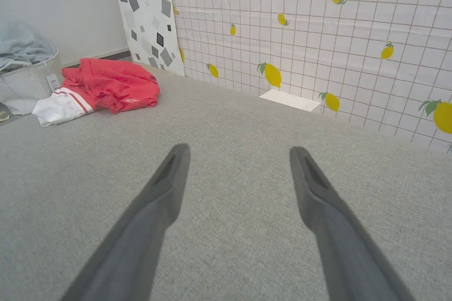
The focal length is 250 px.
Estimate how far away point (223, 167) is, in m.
0.30
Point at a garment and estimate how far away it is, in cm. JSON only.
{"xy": [113, 85], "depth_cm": 46.4}
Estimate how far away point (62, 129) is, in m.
0.41
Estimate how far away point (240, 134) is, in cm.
36.2
